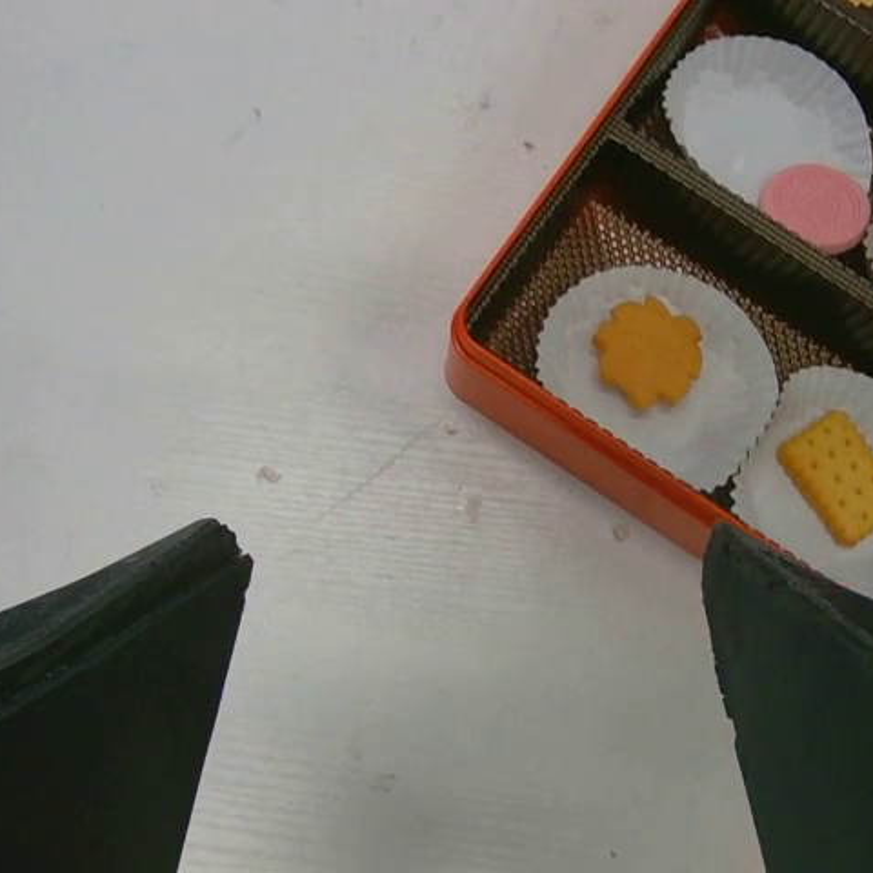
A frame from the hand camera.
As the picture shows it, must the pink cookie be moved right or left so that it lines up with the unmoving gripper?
left

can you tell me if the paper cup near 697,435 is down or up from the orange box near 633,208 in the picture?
down

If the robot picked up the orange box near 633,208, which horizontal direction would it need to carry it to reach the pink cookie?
right

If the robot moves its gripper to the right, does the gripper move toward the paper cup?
yes

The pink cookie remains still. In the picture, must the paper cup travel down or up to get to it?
up

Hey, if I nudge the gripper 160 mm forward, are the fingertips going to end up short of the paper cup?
no

